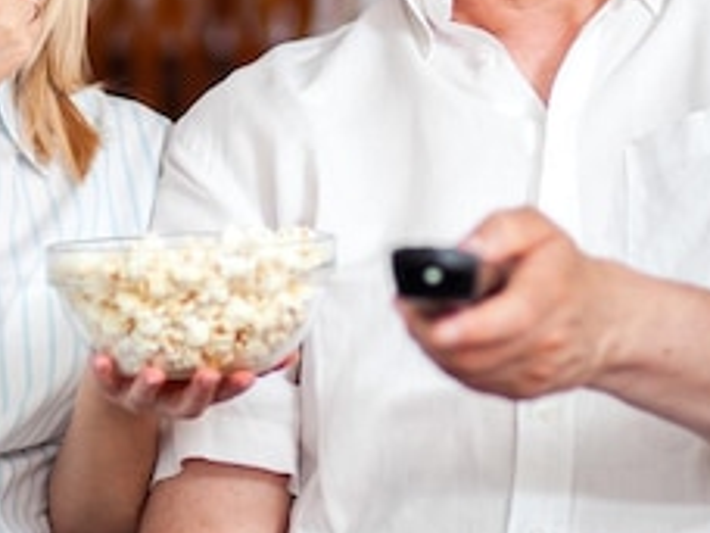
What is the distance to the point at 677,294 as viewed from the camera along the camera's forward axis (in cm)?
158

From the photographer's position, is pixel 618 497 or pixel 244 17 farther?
pixel 244 17

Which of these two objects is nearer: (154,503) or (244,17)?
(154,503)

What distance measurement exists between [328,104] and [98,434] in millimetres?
295

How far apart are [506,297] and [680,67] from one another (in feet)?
1.70

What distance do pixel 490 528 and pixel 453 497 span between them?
36 millimetres

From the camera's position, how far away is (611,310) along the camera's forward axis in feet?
5.05

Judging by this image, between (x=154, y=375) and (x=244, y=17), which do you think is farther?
(x=244, y=17)

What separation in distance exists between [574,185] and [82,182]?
0.37 meters

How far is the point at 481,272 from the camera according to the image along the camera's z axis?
1.46m

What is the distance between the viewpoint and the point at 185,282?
163cm

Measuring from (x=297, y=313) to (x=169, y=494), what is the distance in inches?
11.8

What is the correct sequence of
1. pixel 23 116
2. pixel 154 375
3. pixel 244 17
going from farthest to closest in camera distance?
1. pixel 244 17
2. pixel 23 116
3. pixel 154 375

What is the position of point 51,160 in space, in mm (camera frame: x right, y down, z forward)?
(-222, -78, 2015)

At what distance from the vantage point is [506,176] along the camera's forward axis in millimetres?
1925

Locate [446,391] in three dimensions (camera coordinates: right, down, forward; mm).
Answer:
(63, 85, 1887)

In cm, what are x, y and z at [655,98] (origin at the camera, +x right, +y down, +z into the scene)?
(21, -12, 193)

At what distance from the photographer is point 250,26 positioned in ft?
11.4

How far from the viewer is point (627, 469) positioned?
1.82m

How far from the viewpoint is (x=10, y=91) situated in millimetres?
2033

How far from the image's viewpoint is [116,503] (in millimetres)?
1953

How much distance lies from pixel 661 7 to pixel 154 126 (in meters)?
0.42

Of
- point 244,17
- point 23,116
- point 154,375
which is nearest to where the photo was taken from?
point 154,375
